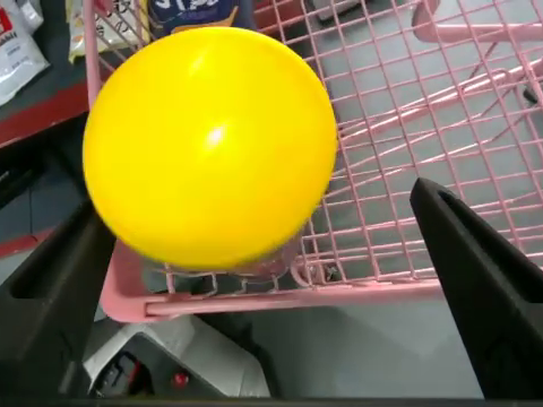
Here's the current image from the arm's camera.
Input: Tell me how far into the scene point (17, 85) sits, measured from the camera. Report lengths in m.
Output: Approximately 0.528 m.
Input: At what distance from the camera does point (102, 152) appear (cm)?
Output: Approximately 8.7 cm.
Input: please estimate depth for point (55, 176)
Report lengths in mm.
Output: Approximately 997 mm.
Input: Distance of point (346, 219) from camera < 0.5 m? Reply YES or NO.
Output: NO.
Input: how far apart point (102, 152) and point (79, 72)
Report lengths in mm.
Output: Approximately 518 mm.
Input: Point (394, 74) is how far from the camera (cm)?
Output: Approximately 89.4 cm.
